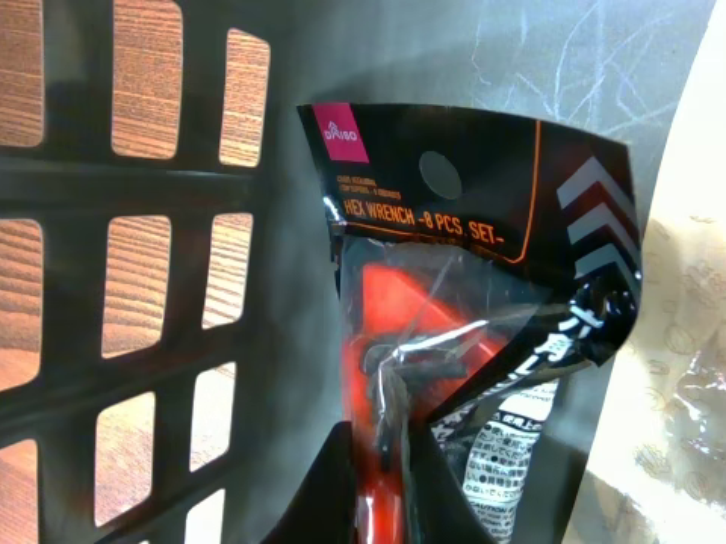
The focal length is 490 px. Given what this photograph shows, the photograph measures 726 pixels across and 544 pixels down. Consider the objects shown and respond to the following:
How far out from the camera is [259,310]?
0.122 m

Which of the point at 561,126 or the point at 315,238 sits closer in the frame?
the point at 561,126

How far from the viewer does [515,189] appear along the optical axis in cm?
10.9

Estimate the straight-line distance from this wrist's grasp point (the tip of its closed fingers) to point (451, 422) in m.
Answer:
0.028

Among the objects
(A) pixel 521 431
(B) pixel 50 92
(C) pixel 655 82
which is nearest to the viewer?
(B) pixel 50 92

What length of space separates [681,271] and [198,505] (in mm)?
122

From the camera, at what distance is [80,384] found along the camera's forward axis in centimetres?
8.7

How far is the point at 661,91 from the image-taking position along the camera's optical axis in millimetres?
92

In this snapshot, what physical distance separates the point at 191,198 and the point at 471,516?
2.90 inches

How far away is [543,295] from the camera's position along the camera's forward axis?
11.1cm

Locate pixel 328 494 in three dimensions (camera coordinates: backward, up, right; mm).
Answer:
(-66, -30, -5)

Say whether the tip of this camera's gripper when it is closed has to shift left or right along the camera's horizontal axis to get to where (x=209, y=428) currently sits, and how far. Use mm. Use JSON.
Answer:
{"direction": "left", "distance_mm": 40}

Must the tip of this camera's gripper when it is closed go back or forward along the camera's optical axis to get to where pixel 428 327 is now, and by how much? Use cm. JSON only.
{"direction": "forward", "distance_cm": 2.4}

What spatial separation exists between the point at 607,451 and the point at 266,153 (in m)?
0.101

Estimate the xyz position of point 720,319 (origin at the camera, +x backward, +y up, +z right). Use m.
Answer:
(-0.092, -0.009, 0.070)

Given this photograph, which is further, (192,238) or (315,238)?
(315,238)

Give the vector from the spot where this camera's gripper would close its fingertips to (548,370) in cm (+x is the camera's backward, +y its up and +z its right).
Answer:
(-1.6, 1.1, 3.9)

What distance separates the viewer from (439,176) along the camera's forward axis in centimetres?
11.7

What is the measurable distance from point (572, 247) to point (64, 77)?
0.098 meters

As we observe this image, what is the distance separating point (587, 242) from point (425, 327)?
1.64 inches

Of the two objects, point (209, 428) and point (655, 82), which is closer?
point (655, 82)

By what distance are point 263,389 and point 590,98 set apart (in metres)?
0.104

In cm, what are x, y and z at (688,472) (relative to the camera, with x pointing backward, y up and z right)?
(-10.0, -4.3, 6.9)

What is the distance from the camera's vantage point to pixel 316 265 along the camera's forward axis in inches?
4.98

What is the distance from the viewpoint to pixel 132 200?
8.5cm

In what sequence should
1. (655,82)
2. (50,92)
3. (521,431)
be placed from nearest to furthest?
(50,92)
(655,82)
(521,431)

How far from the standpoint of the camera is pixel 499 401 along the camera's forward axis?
0.115 meters
